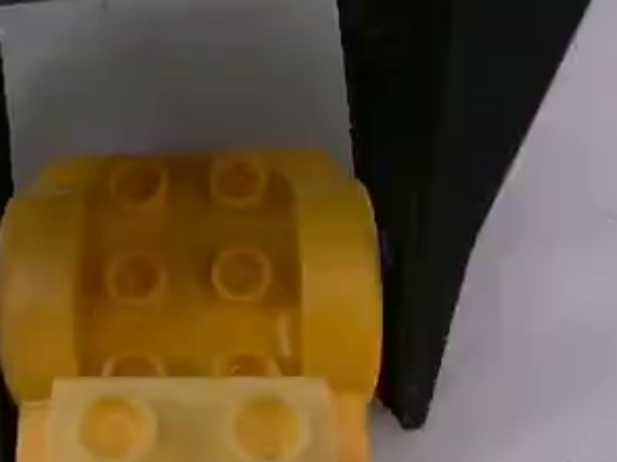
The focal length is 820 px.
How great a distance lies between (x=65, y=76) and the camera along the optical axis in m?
0.16

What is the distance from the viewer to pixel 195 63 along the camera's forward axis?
6.54 inches

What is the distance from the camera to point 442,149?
0.343 feet

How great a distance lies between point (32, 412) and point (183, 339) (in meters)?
0.02

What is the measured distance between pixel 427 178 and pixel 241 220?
0.03 metres

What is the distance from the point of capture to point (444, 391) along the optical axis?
0.465 feet

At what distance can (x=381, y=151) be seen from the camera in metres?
0.12

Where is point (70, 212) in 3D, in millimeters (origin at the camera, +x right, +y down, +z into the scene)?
(-31, -2, 105)

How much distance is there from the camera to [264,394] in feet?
0.30

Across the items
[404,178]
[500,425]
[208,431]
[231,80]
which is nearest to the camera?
[208,431]

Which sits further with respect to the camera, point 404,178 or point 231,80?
point 231,80

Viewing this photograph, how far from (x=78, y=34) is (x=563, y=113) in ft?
0.32

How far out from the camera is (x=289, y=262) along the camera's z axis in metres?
0.11

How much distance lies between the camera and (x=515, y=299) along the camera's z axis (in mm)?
150

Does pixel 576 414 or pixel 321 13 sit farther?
pixel 321 13

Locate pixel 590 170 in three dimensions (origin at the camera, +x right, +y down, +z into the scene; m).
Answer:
(0.052, -0.011, 0.162)

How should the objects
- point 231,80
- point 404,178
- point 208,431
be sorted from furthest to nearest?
point 231,80
point 404,178
point 208,431

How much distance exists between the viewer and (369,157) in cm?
12.2

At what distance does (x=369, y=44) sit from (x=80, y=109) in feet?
0.23

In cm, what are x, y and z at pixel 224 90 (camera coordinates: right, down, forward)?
(-1.7, -2.8, 16.4)

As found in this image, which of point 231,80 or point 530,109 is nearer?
point 530,109
